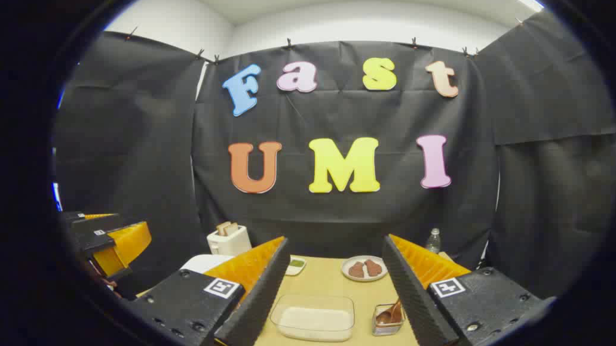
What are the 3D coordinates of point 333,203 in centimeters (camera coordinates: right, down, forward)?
(12.6, 17.6, 96.7)

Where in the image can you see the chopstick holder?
[388,318]

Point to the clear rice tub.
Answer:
(314,317)

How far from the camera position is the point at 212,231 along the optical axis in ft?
3.539

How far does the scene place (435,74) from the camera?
2.849ft

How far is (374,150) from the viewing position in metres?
0.948

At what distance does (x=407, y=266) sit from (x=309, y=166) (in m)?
0.925

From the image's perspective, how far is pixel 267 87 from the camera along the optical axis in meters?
1.064

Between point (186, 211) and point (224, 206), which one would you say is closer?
point (186, 211)

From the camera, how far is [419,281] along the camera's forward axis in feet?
0.233

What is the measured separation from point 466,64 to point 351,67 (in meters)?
0.886

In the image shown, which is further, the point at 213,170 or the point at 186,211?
the point at 213,170

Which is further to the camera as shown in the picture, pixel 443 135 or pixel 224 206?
pixel 224 206

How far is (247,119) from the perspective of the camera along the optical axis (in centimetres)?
107.3

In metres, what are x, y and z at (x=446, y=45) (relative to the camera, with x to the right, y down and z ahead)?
(1.033, -1.144, 0.867)

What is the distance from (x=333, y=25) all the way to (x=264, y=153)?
1302 millimetres

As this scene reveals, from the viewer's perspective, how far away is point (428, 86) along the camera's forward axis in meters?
0.884

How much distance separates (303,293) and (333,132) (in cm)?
87.5

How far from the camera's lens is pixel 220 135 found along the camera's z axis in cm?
109.0
